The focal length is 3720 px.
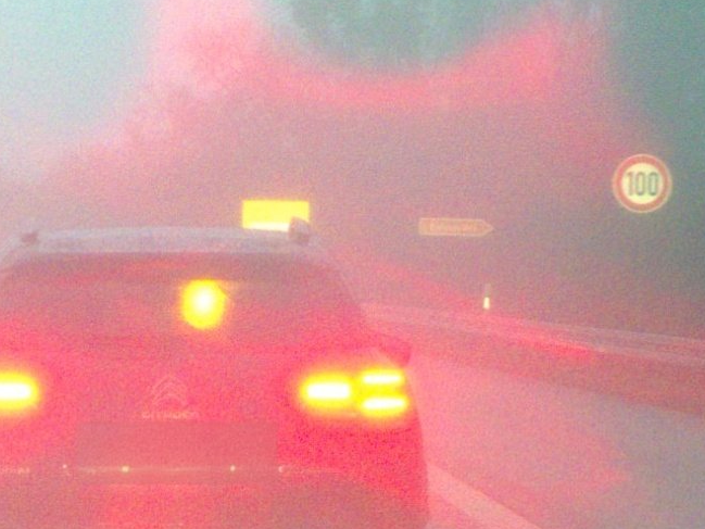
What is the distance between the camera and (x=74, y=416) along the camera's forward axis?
11.5 meters

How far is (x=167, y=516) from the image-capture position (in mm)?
11468

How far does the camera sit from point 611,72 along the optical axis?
48106mm

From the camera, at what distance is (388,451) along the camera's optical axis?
1150cm

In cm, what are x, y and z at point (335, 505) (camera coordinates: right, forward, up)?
(-6, 1155, -74)

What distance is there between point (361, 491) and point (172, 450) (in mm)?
605

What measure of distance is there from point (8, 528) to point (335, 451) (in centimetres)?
104

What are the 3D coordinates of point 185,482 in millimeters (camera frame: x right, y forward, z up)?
(-517, 11472, -668)

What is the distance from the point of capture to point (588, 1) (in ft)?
158

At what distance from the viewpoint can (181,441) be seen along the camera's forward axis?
11.5 m

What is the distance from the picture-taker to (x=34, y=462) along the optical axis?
1159 centimetres

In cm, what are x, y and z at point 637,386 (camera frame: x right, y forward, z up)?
(366, 4813, -155)

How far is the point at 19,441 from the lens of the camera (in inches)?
451

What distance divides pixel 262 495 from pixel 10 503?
783 millimetres

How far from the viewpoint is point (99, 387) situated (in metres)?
11.6
